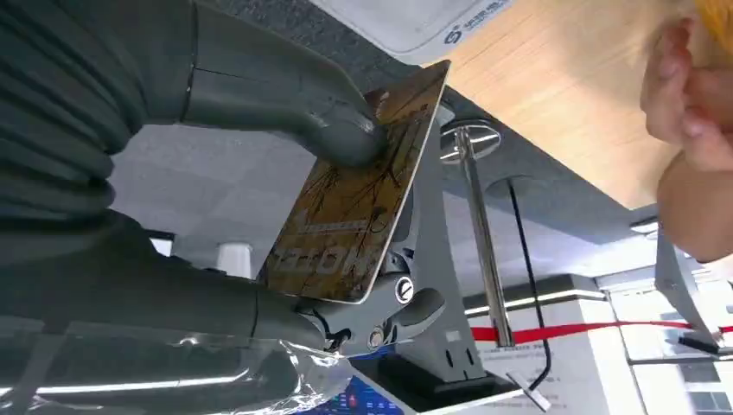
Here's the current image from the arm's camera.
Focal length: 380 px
What's the depth of the spot at pixel [434, 150] in this frame, in m? Number only.

1.54

Let me know whether the spot at pixel [691, 327] is farther from the camera than 6.7 metres. (yes/no)

no

What distance is there between the spot at pixel [691, 327] and the spot at pixel [434, 150], in m? Number only.

2.62

